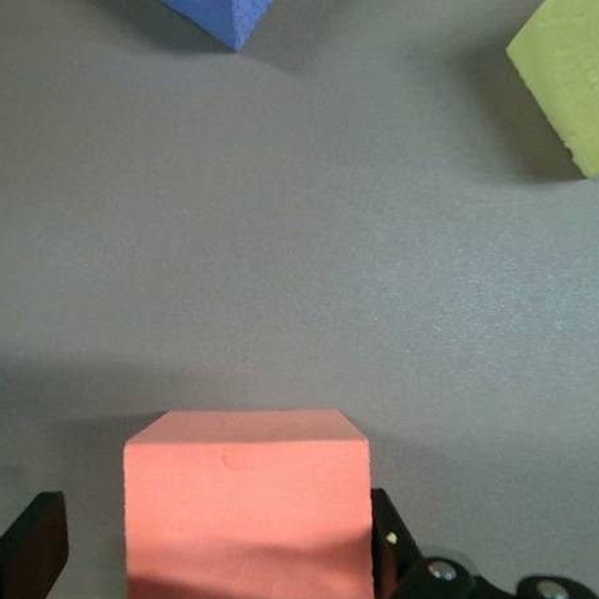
If one person said the green block located at (586, 55) is left of the orange block located at (248, 503) and another said the orange block located at (248, 503) is left of the green block located at (586, 55), which claim would be right, the second claim or the first claim? Answer: the second claim
If the aim is to nudge the green block located at (586, 55) so it ends up further from the purple block located at (228, 20), should the gripper contact the green block located at (586, 55) on its left or right side from the camera's perspective? Answer: left
Suppose the wrist-camera picture is spun 180 degrees. Of the orange block located at (248, 503) or the green block located at (586, 55), which ends up closer to the image's top? Answer: the orange block
